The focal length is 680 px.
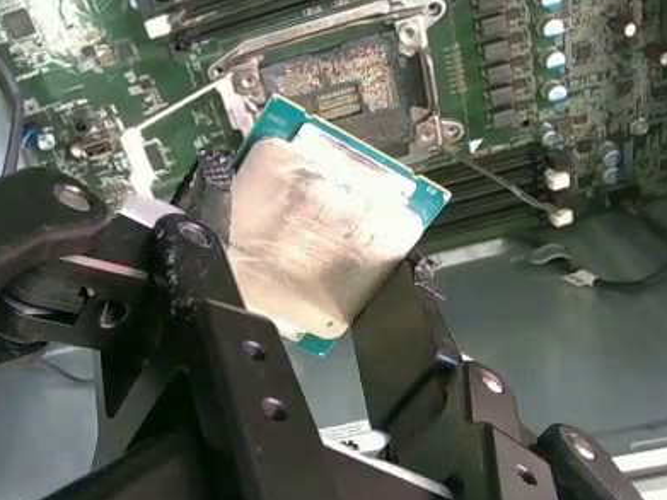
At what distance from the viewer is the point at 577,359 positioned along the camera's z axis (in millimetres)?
278

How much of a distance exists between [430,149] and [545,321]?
0.09 meters

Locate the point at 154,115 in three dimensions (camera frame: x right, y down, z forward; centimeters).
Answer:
(-8.1, -6.1, 30.2)

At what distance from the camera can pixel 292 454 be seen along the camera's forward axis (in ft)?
0.24

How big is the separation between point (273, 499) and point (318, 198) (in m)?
0.09

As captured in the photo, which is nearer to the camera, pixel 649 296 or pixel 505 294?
pixel 649 296

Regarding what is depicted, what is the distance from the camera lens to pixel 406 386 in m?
0.13

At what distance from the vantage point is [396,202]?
14.6 cm

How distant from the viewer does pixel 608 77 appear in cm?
31.1

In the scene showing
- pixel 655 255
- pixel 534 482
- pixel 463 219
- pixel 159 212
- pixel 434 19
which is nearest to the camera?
pixel 534 482

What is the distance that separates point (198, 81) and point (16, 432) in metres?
0.19

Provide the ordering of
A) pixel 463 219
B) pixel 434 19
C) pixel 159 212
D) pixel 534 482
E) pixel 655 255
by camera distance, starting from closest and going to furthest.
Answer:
pixel 534 482, pixel 159 212, pixel 434 19, pixel 655 255, pixel 463 219

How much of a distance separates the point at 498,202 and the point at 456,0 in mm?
98

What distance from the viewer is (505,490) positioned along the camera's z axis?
89mm

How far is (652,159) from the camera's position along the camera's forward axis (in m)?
0.33

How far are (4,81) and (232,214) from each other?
0.19 metres

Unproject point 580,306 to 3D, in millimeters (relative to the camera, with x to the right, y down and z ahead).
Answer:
(106, 25, 305)

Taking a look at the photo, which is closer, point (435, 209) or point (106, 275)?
point (106, 275)

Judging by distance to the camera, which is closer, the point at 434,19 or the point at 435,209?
the point at 435,209

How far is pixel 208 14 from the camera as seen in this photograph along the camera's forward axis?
0.28m

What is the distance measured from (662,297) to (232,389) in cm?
26.2

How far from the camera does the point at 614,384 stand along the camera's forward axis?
262 mm

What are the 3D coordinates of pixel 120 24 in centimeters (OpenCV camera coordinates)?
(-9.0, -9.5, 28.1)
